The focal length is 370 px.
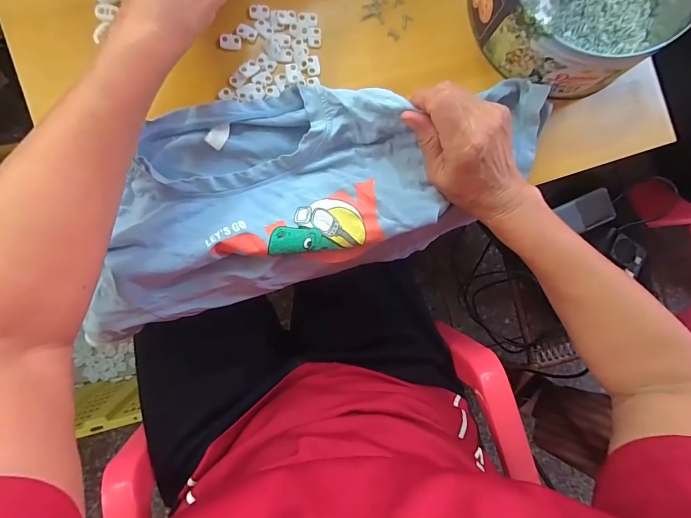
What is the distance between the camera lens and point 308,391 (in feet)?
1.301

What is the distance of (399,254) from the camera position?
0.463 meters

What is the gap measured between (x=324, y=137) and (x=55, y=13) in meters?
0.275

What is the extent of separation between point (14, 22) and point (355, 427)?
0.474m

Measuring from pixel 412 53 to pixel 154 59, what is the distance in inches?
9.18

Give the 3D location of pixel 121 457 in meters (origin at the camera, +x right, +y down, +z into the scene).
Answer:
(-0.244, 0.216, 0.402)

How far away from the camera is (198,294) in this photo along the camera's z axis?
33.8 cm

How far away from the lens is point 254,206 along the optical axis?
325 millimetres

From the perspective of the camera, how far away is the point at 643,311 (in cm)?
31.0

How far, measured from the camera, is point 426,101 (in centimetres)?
28.6

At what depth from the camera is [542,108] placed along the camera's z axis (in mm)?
356

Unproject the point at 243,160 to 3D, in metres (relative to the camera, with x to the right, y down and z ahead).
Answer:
(-0.093, -0.091, 0.339)

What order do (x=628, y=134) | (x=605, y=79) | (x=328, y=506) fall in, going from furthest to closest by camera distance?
(x=628, y=134) > (x=605, y=79) > (x=328, y=506)

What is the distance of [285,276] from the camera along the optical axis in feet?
1.168

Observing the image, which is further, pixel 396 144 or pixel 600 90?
pixel 600 90

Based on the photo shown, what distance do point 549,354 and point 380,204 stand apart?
0.429 meters

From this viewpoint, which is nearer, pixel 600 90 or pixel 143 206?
pixel 143 206

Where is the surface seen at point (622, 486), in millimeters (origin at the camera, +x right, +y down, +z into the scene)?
(188, 155, 251)

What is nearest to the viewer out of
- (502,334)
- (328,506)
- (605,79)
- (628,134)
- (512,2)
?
(328,506)

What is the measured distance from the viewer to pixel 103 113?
9.31 inches

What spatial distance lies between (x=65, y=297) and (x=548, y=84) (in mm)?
429

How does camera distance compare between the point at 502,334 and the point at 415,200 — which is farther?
the point at 502,334

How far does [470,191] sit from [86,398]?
2.588 feet
